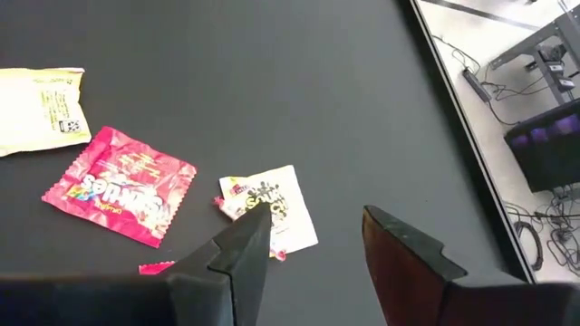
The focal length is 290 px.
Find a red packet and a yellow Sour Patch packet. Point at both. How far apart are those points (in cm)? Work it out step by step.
Red packet: pixel (121, 186), depth ≈ 22.9 cm
Yellow Sour Patch packet: pixel (43, 121), depth ≈ 21.5 cm
Gap across the image ≈ 7.1 cm
Depth gap = 22.9 - 21.5 = 1.4 cm
Straight-line distance = sqrt(gap across the image^2 + depth gap^2) = sqrt(7.1^2 + 1.4^2) = 7.2 cm
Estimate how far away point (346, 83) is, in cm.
38.1
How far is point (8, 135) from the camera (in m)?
0.206
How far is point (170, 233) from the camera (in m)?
0.236
